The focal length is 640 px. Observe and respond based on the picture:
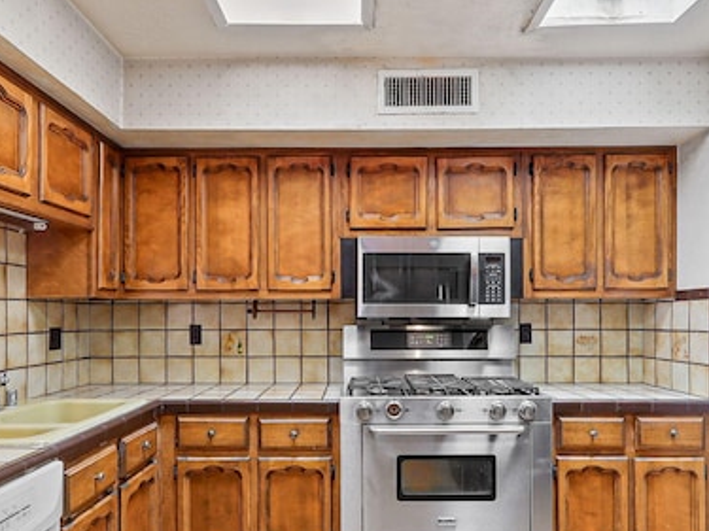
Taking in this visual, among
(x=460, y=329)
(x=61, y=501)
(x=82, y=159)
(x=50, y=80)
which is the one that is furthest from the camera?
(x=460, y=329)

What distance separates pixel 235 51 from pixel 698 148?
207 cm

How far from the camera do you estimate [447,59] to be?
2770 millimetres

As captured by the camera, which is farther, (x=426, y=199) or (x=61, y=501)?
(x=426, y=199)

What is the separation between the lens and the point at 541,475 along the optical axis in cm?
268

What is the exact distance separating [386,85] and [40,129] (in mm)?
1370

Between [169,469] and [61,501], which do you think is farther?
[169,469]

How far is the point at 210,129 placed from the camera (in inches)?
110

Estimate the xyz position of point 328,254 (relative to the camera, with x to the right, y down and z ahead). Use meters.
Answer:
(-0.13, -0.05, 3.06)

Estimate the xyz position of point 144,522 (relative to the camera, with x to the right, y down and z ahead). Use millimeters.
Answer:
(-851, 1044, 2557)

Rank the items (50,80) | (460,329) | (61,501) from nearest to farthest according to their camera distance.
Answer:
(61,501) < (50,80) < (460,329)

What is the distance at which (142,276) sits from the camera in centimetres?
307

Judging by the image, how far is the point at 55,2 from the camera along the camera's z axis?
217 centimetres

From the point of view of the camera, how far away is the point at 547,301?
334cm

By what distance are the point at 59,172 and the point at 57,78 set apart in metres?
0.39

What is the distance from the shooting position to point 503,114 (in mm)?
2785

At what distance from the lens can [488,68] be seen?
2.79 m

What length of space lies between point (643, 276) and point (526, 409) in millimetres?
946

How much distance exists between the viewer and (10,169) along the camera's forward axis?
2.08m

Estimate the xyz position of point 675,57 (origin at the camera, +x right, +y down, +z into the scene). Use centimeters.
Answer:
(136, -88, 277)

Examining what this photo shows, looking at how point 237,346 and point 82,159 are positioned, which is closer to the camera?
point 82,159

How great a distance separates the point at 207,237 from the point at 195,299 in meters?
0.31

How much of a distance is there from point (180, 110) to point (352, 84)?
743 millimetres
